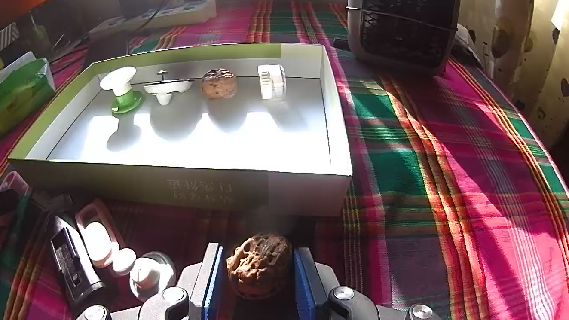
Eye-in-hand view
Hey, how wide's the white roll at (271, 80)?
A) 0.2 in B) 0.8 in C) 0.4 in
B
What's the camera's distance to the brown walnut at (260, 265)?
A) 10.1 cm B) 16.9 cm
A
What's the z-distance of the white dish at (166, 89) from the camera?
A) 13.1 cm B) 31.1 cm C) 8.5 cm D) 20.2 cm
D
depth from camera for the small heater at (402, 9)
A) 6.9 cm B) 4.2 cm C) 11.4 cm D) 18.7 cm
D
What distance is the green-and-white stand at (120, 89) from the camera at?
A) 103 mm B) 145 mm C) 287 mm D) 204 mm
D
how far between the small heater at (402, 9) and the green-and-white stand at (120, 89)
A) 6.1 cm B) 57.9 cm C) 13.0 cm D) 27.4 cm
D
